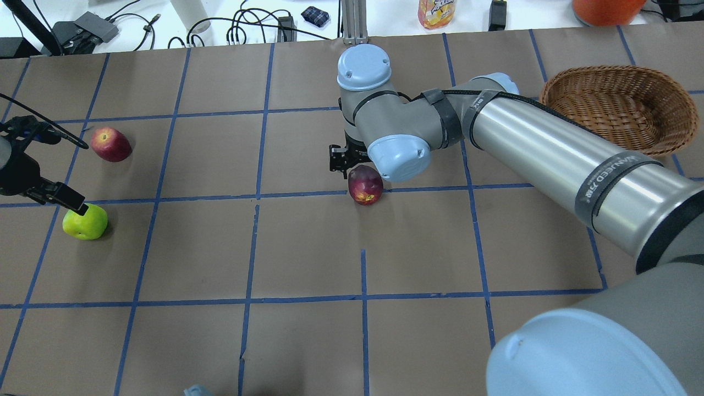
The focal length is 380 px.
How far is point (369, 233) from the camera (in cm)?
83.9
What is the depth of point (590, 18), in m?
1.12
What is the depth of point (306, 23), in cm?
122.2
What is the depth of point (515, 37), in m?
1.04
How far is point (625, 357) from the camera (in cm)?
18.8
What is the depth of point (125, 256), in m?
0.85
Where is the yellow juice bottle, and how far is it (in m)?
(432, 14), 1.144 m
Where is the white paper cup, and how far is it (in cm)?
(191, 12), 116.7 cm
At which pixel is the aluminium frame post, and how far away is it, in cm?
(355, 29), 102.5 cm
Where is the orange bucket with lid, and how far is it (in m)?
(594, 12), 1.105 m
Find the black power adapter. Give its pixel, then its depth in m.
(497, 21), 1.152 m
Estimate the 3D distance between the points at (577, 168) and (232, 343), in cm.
68.1
